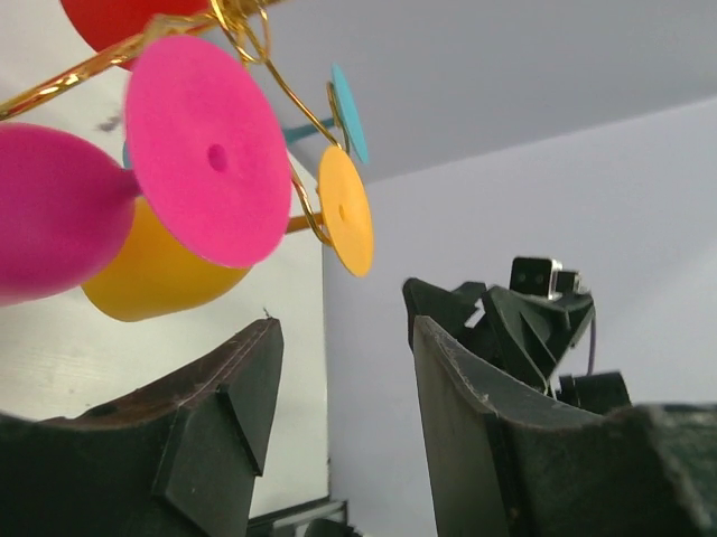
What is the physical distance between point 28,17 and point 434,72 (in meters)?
0.605

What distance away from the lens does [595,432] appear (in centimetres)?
3.7

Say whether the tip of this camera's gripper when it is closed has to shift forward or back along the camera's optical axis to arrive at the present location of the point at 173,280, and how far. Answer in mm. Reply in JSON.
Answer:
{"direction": "forward", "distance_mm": 117}

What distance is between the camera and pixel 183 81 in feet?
0.420

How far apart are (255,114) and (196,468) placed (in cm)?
13.3

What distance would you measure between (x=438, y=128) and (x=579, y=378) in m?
0.700

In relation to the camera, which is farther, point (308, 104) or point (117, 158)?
point (308, 104)

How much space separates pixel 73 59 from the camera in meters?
0.488

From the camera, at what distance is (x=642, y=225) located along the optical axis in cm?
86.9

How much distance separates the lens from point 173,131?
0.122 meters

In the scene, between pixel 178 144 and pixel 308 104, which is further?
pixel 308 104

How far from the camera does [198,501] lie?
0.073m

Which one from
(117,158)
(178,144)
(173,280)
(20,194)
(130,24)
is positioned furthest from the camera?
(117,158)

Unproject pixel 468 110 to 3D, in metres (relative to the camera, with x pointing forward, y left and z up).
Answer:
(0.901, -0.217, 0.336)

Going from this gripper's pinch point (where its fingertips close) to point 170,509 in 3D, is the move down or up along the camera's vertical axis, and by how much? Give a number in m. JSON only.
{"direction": "down", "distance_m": 0.020}

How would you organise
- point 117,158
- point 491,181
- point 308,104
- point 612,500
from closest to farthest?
point 612,500, point 117,158, point 308,104, point 491,181

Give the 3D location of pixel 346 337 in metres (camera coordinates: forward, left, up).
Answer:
(1.013, 0.039, -0.149)

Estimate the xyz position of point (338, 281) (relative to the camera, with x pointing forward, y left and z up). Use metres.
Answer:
(1.070, 0.060, -0.021)

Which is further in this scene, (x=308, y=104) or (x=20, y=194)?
(x=308, y=104)

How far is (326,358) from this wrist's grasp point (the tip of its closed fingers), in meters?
0.803

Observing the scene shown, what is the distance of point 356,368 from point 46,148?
0.858 meters

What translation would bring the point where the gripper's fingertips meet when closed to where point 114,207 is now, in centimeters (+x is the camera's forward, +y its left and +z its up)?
(3.9, 10.3, 4.5)

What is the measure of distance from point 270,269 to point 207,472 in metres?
0.730

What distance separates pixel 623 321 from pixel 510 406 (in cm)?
90.2

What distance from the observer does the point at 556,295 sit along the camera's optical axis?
40.1 centimetres

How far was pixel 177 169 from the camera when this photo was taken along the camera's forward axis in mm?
122

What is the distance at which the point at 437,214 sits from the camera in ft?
3.386
